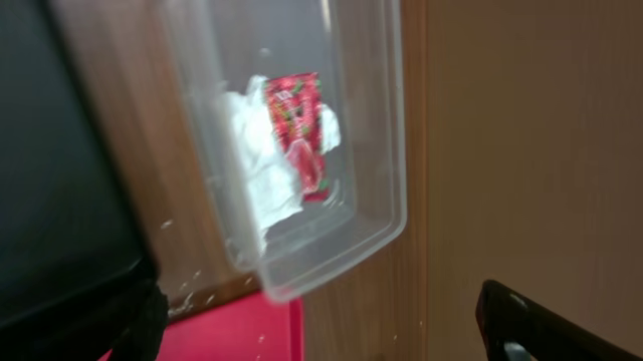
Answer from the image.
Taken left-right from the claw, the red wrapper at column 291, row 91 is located 3.0 cm to the left.
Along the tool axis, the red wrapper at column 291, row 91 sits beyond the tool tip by 25.9 cm.
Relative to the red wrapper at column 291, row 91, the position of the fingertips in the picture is lower.
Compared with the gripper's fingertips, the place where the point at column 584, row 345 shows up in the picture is lower.
